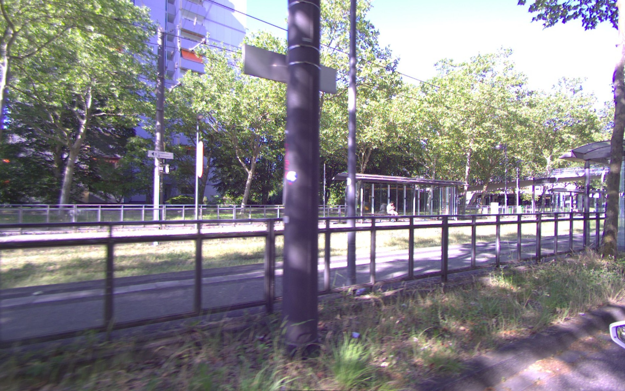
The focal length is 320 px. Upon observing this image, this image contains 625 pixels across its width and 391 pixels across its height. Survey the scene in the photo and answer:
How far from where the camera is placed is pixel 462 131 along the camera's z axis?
22.7 m

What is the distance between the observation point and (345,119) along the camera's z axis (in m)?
4.10

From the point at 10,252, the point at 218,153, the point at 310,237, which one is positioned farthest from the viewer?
the point at 218,153

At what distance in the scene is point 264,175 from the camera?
1434 inches

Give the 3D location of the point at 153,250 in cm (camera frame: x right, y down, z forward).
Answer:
(-415, 129, 826)

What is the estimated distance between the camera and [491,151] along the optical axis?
42343 mm

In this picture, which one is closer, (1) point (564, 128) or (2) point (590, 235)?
(2) point (590, 235)

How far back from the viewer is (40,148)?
29543 mm

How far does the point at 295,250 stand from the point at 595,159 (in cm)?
922

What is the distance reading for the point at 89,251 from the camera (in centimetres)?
845

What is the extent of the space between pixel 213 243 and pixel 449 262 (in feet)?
23.4

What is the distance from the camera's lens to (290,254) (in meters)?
8.35

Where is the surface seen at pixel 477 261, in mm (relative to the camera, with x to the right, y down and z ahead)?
(3074, 1154, 6055)

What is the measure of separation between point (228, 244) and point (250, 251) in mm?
1628

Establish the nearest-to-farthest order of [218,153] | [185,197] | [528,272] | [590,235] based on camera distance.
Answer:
[528,272] < [590,235] < [218,153] < [185,197]

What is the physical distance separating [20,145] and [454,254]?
1560 inches

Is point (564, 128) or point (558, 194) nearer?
point (564, 128)

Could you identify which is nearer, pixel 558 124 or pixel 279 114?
pixel 279 114

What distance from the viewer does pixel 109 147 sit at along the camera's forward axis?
33334 mm

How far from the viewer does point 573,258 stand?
609 centimetres

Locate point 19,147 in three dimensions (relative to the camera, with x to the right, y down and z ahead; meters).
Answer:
(-26.45, -4.33, 28.72)

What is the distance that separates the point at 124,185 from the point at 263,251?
3015 cm

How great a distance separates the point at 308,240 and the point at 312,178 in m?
0.52
